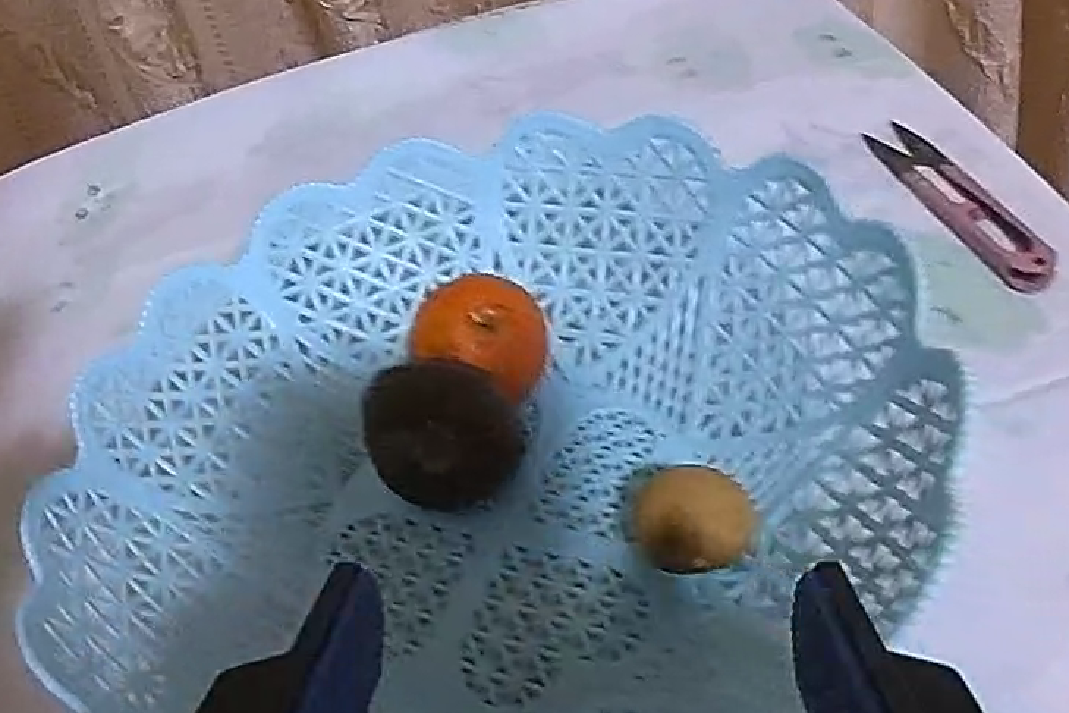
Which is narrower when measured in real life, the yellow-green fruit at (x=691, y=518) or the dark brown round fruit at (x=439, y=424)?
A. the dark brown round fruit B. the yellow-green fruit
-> B
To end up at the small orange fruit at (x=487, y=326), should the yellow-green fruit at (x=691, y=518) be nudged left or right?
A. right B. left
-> B
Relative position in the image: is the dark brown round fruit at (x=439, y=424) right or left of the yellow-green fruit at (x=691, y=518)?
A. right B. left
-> B
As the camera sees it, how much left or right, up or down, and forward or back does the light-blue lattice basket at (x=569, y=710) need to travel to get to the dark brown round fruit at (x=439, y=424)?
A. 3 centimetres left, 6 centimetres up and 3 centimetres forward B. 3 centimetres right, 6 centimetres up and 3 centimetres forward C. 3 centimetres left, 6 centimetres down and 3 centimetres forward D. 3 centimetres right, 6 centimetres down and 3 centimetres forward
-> A
